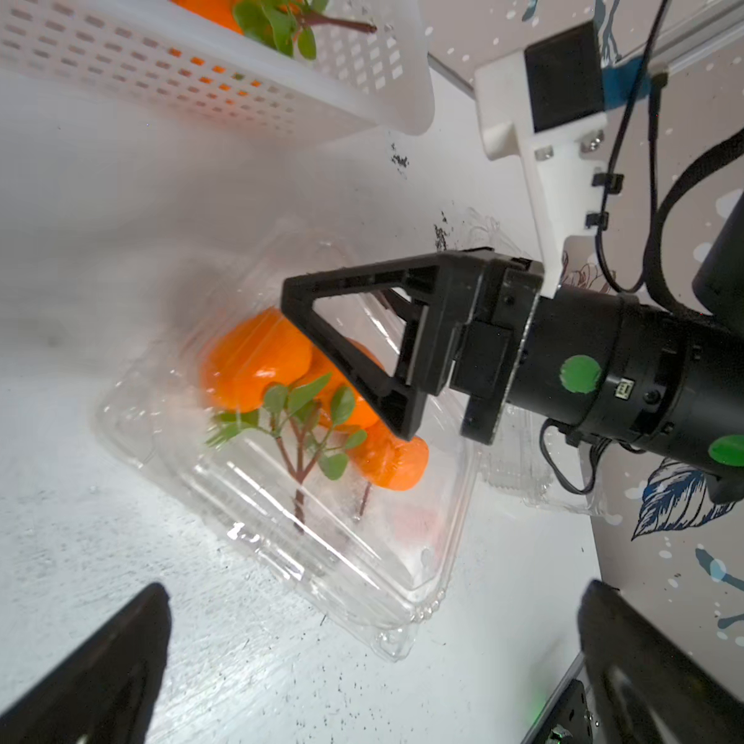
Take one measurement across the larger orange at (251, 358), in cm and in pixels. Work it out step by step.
True span ≈ 3.8 cm
Opposite edges: (231, 330), (270, 384)
Span in the image = √((270 − 231)² + (384 − 330)²) = 67 px
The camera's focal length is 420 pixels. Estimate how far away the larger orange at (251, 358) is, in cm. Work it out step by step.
Distance = focal length × true span / span in the image = 420 × 3.8 / 67 = 23.8 cm
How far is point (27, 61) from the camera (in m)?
0.198
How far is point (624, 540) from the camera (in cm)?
65.7
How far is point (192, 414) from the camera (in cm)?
24.2
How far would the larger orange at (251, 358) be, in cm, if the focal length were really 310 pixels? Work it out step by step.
Distance = focal length × true span / span in the image = 310 × 3.8 / 67 = 17.6 cm
